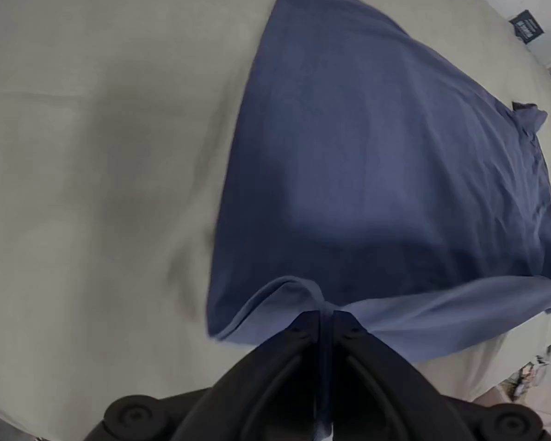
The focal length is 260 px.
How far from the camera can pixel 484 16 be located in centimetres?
41.3

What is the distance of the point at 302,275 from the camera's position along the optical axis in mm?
185

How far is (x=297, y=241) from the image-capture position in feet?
0.617

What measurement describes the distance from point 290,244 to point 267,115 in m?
0.100

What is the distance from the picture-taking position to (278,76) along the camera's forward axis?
0.653 feet

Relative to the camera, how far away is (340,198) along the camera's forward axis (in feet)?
0.658

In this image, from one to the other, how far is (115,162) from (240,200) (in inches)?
3.71

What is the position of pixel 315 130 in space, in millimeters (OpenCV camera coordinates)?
(31, -73, 202)

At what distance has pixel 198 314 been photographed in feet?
0.552

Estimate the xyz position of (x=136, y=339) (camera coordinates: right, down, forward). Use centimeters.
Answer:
(-9.7, 8.0, 15.5)

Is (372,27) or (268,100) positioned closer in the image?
(268,100)

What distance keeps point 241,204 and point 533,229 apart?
0.459m

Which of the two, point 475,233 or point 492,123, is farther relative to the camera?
point 492,123

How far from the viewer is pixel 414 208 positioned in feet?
0.721

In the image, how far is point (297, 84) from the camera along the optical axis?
202 millimetres

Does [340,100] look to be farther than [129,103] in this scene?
Yes

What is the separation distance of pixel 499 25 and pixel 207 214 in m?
1.002

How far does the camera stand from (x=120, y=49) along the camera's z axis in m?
0.166

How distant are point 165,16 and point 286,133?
0.161 m

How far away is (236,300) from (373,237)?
118 millimetres

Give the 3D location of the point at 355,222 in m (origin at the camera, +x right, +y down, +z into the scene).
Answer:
(0.063, 0.002, 0.202)

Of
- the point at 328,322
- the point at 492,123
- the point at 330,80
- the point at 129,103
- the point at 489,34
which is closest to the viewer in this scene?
the point at 328,322

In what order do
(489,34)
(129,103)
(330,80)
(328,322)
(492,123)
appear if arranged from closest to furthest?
1. (328,322)
2. (129,103)
3. (330,80)
4. (492,123)
5. (489,34)
